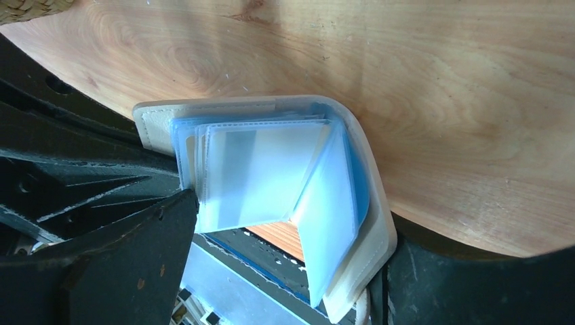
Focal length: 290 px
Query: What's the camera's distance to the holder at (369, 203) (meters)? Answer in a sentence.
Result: The camera is separated from the holder at (369, 203) by 0.101 m.
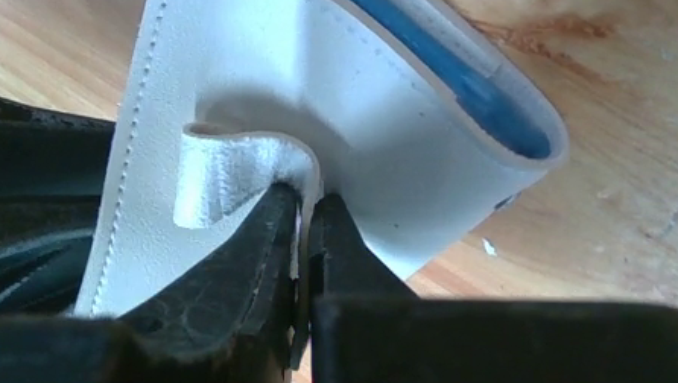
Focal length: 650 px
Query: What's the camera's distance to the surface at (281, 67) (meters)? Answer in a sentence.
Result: The camera is separated from the surface at (281, 67) by 0.121 m.
